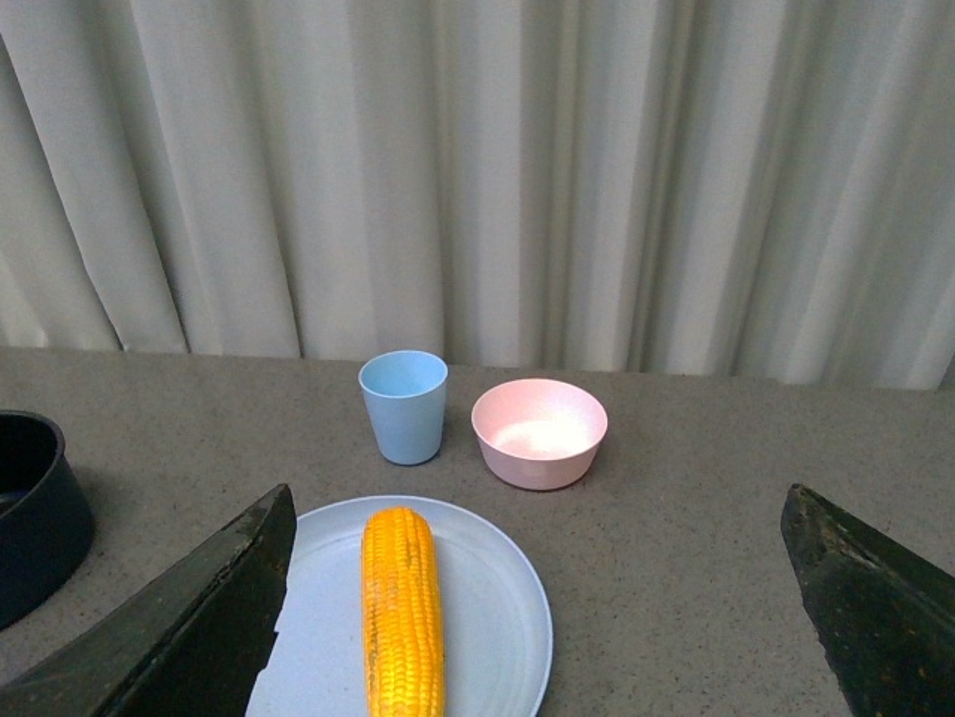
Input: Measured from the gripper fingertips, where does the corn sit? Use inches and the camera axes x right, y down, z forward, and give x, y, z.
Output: [-2.3, 4.0, 10.6]
